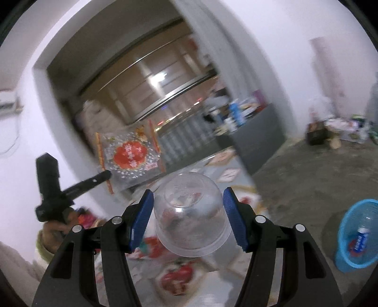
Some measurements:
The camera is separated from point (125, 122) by 253 cm.
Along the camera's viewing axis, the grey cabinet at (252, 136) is 105 cm out.
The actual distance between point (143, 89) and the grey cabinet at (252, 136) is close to 216 cm.
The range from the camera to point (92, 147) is 182 cm.
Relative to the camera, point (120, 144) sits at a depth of 28 cm.
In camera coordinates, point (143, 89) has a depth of 238 cm.
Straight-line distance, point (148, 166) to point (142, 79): 259 cm.
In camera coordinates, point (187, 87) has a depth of 230 cm.
